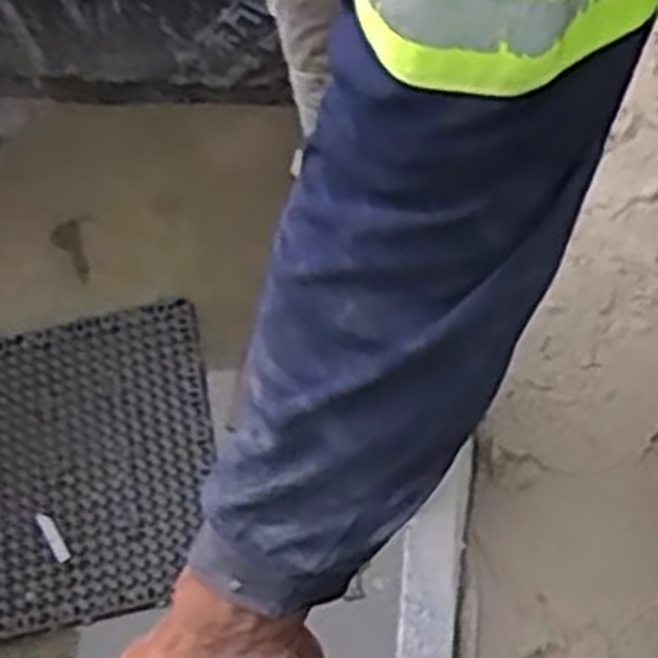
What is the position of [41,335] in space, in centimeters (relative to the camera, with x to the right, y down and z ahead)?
(-46.2, 1.6, 187.8)

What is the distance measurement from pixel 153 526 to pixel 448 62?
4.910 ft

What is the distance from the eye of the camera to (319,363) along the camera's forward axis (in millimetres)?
402

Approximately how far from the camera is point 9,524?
1720 mm

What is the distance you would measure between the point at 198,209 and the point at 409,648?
1.580m

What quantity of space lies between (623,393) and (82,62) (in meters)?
1.660

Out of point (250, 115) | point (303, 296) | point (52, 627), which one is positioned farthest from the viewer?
point (250, 115)

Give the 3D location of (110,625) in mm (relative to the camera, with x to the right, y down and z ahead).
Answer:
(-323, 445, 1651)

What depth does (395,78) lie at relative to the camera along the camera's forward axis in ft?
1.015

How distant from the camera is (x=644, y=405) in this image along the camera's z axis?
0.476 metres

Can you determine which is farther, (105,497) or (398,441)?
(105,497)

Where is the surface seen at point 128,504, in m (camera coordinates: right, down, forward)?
(-0.304, 0.274, 1.717)

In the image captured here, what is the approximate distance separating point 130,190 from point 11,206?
20.7 centimetres

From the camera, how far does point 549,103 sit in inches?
12.20

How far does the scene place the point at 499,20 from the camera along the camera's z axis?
279 mm

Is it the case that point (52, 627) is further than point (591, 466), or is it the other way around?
point (52, 627)

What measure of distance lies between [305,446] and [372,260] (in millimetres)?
87

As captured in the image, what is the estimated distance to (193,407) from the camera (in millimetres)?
1781

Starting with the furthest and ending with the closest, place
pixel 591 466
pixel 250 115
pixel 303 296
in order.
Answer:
pixel 250 115 → pixel 591 466 → pixel 303 296

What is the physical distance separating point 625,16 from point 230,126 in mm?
1697

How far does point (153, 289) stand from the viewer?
6.224ft

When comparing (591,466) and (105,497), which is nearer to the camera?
(591,466)

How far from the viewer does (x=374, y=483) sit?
0.423 m
